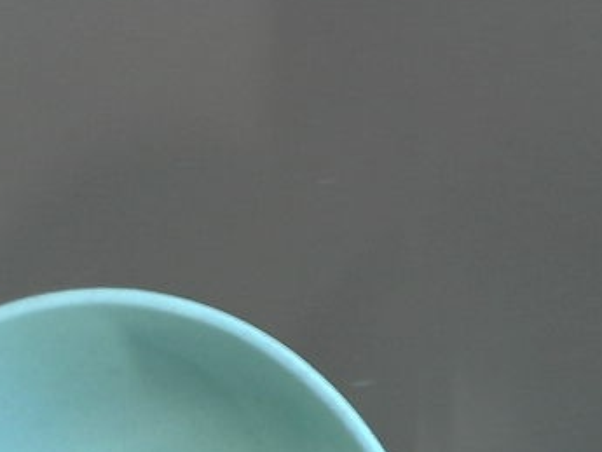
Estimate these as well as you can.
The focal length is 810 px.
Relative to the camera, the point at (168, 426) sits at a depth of 19.5 centimetres.
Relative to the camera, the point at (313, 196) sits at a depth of 22.4 centimetres.
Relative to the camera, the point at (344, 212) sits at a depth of 22.1 centimetres.
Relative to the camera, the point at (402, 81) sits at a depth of 21.5 centimetres.
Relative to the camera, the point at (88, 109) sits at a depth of 25.1 centimetres.
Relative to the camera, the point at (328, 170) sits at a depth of 22.2 centimetres.
